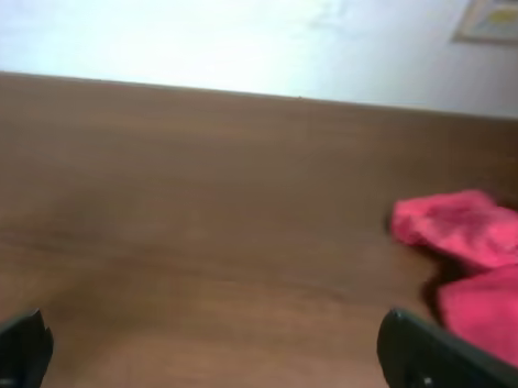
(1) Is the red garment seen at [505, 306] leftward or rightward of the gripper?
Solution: Right.
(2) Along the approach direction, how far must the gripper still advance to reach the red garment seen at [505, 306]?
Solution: Approx. 7.3 in.
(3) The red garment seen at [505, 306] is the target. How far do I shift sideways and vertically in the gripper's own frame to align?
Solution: Right by 10.6 in, down by 6.2 in.
